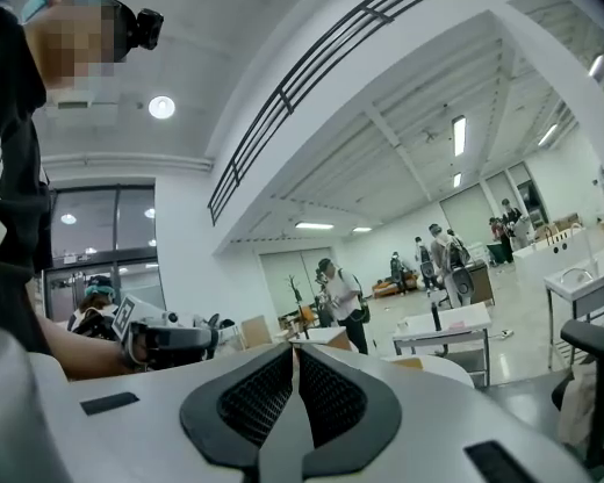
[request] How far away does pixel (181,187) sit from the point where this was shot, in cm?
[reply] Close to 369.6 cm.
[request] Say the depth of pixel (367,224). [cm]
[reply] Roughly 556.9 cm.
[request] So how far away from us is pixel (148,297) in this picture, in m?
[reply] Around 2.624 m.
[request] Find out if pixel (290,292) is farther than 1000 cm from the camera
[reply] No.
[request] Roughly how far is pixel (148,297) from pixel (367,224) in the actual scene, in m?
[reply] My estimate is 6.123 m.
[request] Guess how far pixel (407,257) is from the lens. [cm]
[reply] Somewhere near 533.7 cm.
